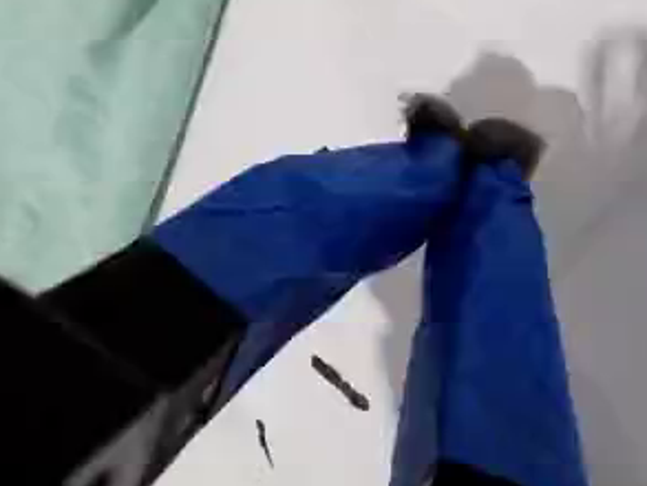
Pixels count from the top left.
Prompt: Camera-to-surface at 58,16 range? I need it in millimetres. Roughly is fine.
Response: Roughly 245 mm.

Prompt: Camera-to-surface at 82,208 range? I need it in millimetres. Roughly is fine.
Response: Roughly 260 mm.

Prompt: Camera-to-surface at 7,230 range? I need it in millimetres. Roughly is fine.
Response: Roughly 278 mm.

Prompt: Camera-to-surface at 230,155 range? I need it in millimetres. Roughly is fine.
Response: Roughly 223 mm.

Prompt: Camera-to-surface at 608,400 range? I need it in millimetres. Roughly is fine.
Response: Roughly 177 mm.

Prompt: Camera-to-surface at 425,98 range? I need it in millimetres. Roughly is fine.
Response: Roughly 187 mm.

